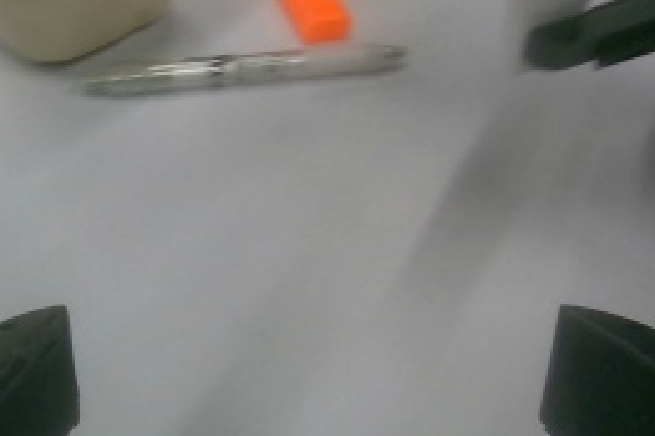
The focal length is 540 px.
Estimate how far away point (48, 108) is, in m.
0.21
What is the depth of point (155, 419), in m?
0.16
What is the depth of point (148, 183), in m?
0.20
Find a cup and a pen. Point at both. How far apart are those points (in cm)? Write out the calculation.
Cup: at (63, 23), depth ≈ 20.3 cm
Pen: at (245, 71), depth ≈ 22.7 cm
Gap across the image ≈ 6.9 cm
Depth gap = 22.7 − 20.3 = 2.4 cm
Distance = √(gap across the image² + depth gap²) = √(6.9² + 2.4²) = 7.3 cm
